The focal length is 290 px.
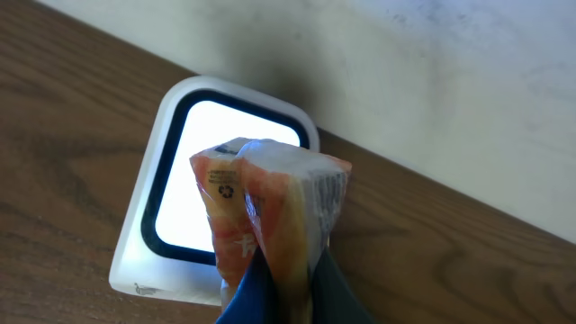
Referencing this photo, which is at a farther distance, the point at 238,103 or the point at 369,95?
the point at 369,95

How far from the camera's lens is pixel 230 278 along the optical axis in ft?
0.317

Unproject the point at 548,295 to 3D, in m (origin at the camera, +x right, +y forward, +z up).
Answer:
(0.300, 0.330, -0.154)

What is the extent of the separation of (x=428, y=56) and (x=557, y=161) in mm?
162

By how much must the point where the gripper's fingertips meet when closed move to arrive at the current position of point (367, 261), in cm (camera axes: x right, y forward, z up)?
(7.2, 15.8, -5.3)

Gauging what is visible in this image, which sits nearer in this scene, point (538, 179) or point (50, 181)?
point (50, 181)

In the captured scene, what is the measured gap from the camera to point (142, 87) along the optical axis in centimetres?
22.4

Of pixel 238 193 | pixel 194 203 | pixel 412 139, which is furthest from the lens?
pixel 412 139

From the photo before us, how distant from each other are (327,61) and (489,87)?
0.350ft

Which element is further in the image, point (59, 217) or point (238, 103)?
point (59, 217)

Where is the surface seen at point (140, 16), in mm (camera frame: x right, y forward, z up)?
(-101, 203, 101)

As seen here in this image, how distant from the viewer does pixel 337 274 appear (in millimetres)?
71

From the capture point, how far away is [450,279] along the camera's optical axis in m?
0.282

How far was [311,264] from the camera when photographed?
0.073 m

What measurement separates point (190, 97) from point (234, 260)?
8.3 cm

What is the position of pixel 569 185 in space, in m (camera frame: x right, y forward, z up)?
(0.261, 0.266, -0.023)

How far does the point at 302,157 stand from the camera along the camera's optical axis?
0.082 metres

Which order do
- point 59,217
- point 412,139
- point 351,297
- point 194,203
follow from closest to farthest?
point 351,297 < point 194,203 < point 59,217 < point 412,139

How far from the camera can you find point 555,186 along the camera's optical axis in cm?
27.3

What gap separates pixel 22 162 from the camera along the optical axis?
0.179 meters

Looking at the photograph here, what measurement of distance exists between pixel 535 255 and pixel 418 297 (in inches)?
7.77

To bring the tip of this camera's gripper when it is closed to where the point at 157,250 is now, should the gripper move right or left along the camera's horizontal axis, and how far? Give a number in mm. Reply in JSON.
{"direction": "left", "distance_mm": 59}

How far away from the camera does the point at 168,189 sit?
5.36 inches

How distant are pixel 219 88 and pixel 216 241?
83 millimetres

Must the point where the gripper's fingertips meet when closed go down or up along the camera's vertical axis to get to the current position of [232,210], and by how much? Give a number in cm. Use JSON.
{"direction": "up", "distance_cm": 2.0}

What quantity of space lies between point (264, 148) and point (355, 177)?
0.203 meters

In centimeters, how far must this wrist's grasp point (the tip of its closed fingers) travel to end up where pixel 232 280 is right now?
1.8
